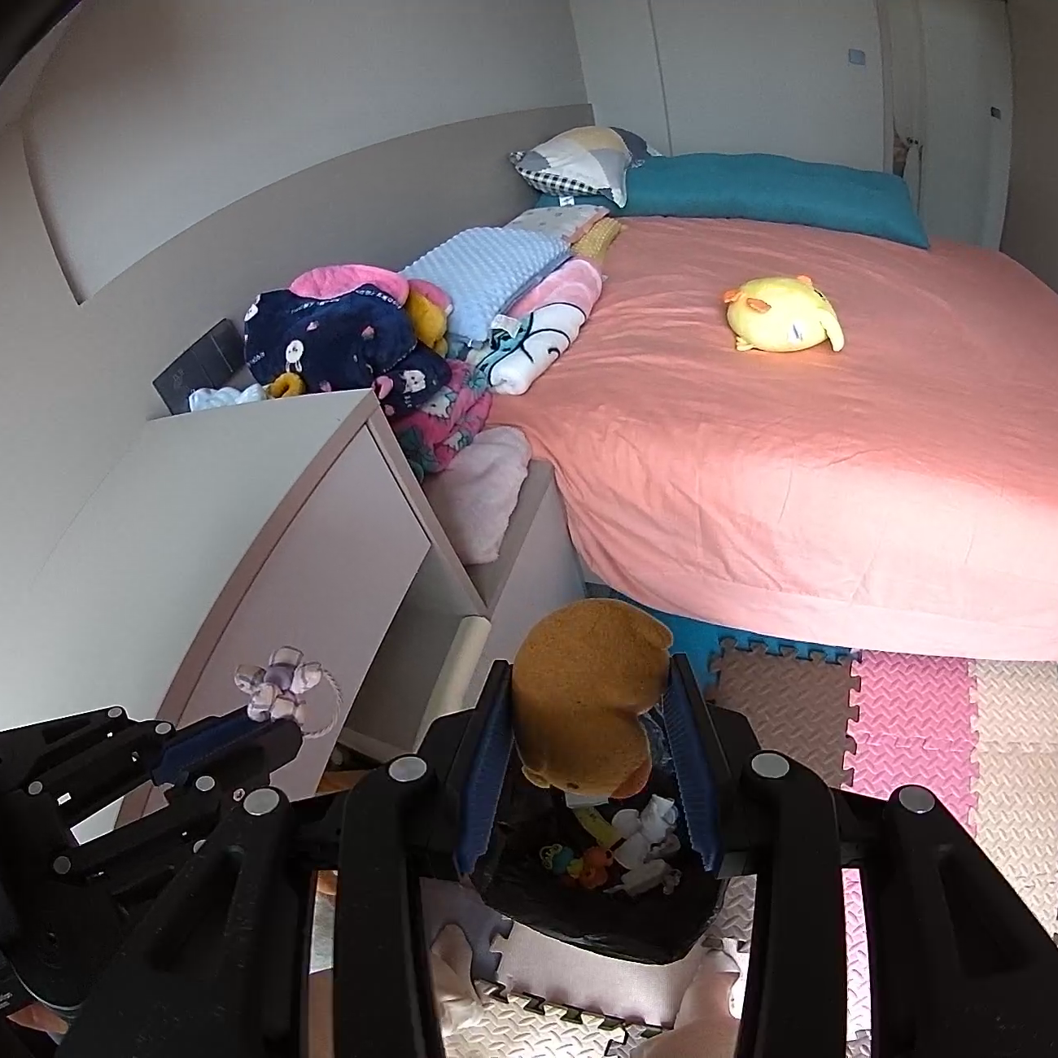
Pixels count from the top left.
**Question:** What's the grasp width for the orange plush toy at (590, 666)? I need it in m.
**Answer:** 0.031

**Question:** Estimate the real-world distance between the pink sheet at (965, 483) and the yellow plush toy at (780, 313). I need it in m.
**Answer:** 0.415

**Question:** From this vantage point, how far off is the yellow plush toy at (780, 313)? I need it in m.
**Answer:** 0.745

